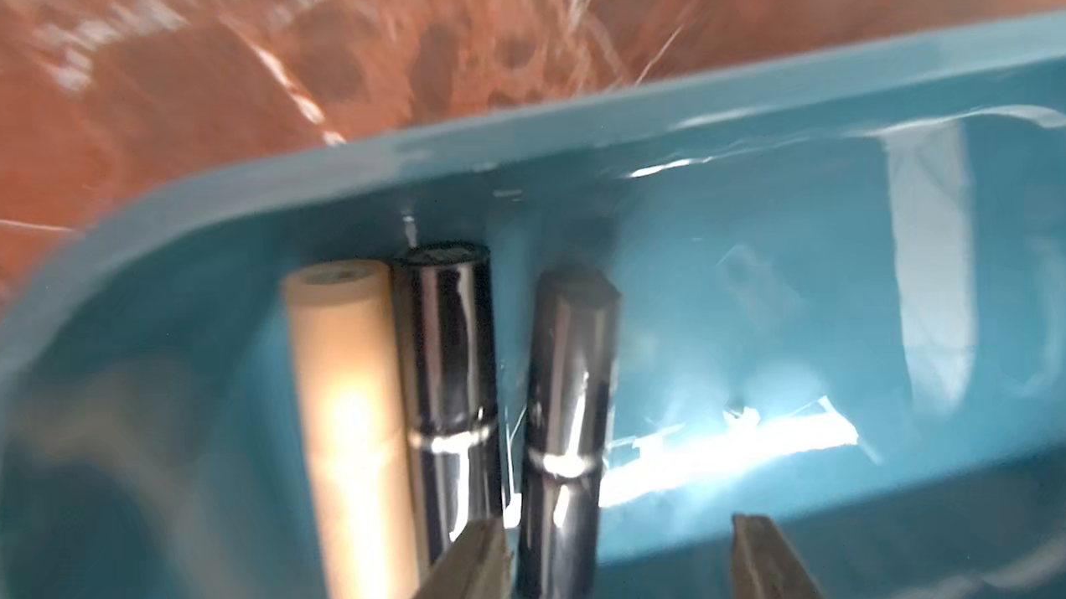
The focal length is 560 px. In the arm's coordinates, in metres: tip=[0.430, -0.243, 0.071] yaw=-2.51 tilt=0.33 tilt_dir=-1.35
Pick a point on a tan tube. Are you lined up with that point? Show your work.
Tan tube: pixel (339, 296)
Spot straight below the gripper: (599, 439)
Error right in the picture ≈ -0.052 m
Error up in the picture ≈ 0.033 m
Picture right, in the arm's axes = (cos(yaw), sin(yaw)) = (cos(-2.51), sin(-2.51)) = (-0.807, -0.590)
Picture up, in the arm's axes = (-sin(yaw), cos(yaw)) = (0.590, -0.807)
Move = error right · picture right + error up · picture up = -0.052 · (-0.807, -0.590) + 0.033 · (0.590, -0.807) = (0.061, 0.004) m
New position = tip + move = (0.430, -0.243) + (0.061, 0.004) = (0.491, -0.239) m
Length of the move = √(0.061² + 0.004²) = 0.061 m
Lined up (within 0.02 m)? 0.061 ≥ 0.02, so no
